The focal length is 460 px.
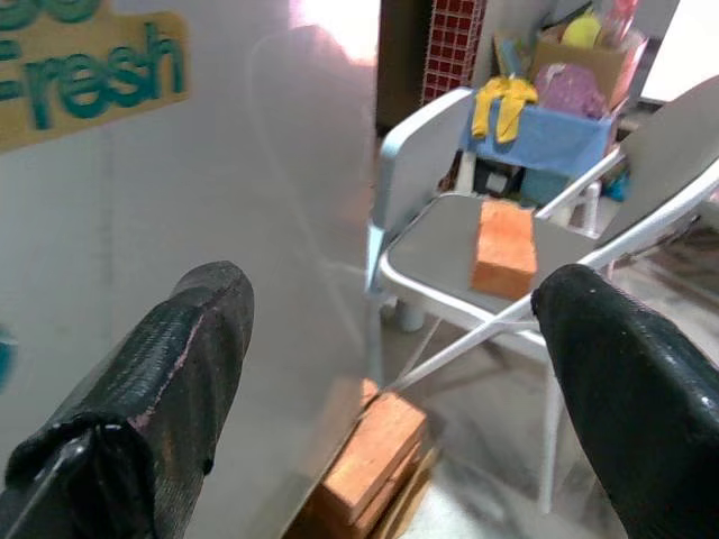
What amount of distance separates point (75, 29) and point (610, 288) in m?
0.239

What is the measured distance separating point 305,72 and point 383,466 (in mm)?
608

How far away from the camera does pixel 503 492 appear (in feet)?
2.879

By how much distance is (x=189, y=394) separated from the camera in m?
0.066

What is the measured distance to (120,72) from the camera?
0.747 ft

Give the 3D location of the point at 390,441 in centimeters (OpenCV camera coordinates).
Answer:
(5.1, 29.5, 75.9)

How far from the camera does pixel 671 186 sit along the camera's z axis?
55.3 centimetres

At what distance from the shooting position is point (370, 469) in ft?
2.370

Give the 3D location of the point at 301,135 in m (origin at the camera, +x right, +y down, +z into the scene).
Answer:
(-0.049, -0.109, 0.383)

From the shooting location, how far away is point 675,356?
0.213ft

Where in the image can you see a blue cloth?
(549, 135)

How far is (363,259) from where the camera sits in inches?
22.93

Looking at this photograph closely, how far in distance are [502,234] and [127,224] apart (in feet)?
2.170

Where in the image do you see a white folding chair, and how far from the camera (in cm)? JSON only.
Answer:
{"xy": [444, 240], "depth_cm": 85.7}

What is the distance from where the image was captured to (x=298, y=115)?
37.0 cm

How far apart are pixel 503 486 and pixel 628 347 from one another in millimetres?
948

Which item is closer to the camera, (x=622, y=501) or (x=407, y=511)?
(x=622, y=501)

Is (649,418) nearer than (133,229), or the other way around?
(649,418)

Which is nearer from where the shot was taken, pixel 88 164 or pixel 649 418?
pixel 649 418
